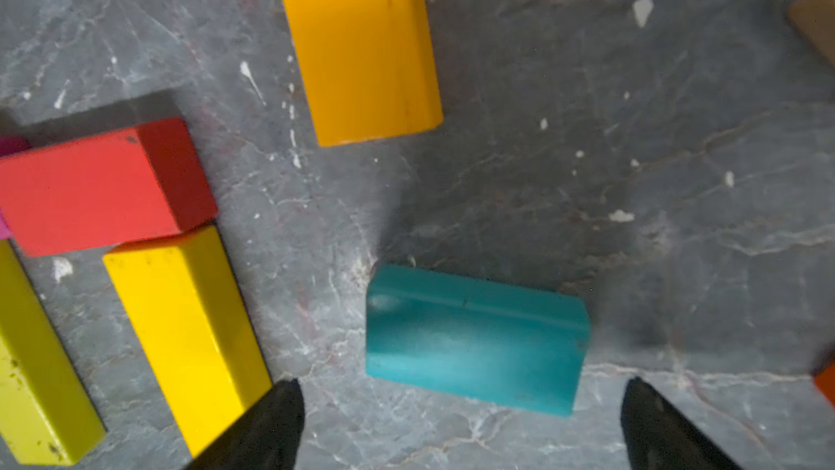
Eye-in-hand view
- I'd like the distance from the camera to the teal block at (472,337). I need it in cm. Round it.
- From the lens, the teal block at (472,337) is about 10 centimeters away.
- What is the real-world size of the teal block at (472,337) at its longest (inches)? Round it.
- Measured along its longest side, the teal block at (472,337) is about 2 inches.
